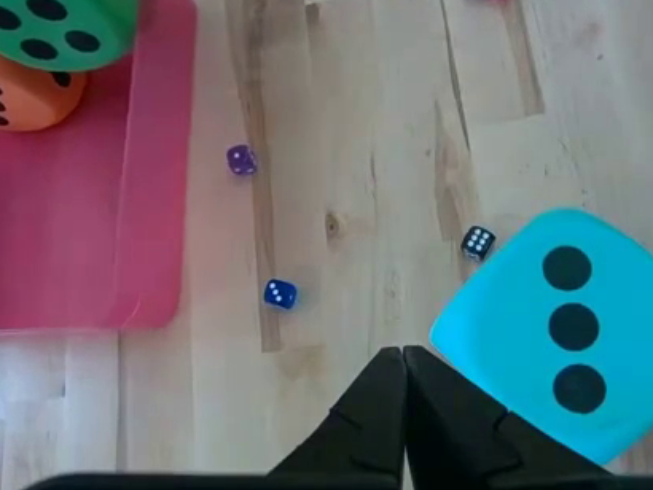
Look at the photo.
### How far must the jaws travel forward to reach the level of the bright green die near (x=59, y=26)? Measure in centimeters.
Measured along the approach axis, the fingertips are short of the bright green die near (x=59, y=26) by 21.1 centimeters.

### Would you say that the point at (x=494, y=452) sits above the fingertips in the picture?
No.

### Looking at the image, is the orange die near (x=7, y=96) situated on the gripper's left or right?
The orange die near (x=7, y=96) lies to the gripper's left.

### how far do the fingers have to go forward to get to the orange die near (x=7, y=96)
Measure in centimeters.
Along the tool axis, the orange die near (x=7, y=96) sits beyond the tool tip by 24.3 centimeters.

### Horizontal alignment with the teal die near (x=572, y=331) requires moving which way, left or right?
Measured against the claw, the teal die near (x=572, y=331) lies right.

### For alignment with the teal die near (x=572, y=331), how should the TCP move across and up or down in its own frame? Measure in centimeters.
To line the gripper up with the teal die near (x=572, y=331) in its own frame, it should move 6.6 centimeters right and 2.5 centimeters down.

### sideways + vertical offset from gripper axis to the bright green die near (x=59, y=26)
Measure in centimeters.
To center the bright green die near (x=59, y=26) on the tool axis, the gripper moves 17.2 centimeters left and 8.8 centimeters up.

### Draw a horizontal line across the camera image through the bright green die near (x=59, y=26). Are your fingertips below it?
Yes.

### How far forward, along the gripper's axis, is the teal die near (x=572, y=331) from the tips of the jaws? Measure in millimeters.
Measured along the approach axis, the fingertips are short of the teal die near (x=572, y=331) by 67 millimeters.

